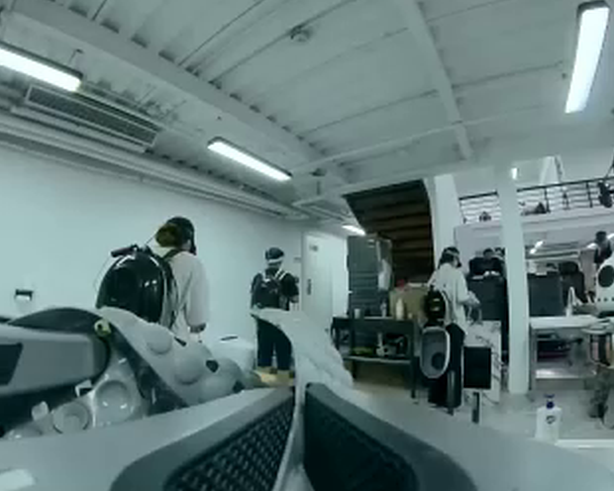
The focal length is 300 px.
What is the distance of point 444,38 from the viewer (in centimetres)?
185.5

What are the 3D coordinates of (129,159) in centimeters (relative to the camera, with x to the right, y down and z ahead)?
(-195.9, -96.1, 300.3)

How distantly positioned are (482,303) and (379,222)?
2308 mm

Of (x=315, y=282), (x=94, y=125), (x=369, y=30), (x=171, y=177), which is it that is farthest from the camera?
(x=315, y=282)

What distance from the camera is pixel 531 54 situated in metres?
1.849

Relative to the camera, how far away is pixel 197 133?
3.177m

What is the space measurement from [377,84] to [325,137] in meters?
1.063

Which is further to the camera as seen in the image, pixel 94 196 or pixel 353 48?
pixel 94 196

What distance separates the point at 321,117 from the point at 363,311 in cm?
247.4

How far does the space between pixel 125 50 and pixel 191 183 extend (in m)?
2.103

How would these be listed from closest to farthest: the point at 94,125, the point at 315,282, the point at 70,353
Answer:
the point at 70,353, the point at 94,125, the point at 315,282

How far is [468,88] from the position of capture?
2.377m

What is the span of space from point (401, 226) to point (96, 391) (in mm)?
5151

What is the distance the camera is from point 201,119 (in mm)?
2974

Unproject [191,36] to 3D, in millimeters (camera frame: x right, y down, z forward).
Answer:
(-833, -1519, 1861)

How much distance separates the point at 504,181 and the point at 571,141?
0.972 meters

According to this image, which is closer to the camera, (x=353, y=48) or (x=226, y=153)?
(x=353, y=48)

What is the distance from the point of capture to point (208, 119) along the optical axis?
2974mm

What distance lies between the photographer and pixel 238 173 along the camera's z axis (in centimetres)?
440.9

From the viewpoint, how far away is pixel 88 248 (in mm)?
3004

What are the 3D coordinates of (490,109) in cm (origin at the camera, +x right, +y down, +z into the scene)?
(186.3, -138.1, 266.7)

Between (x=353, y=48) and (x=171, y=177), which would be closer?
(x=353, y=48)

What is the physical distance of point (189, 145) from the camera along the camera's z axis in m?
3.544
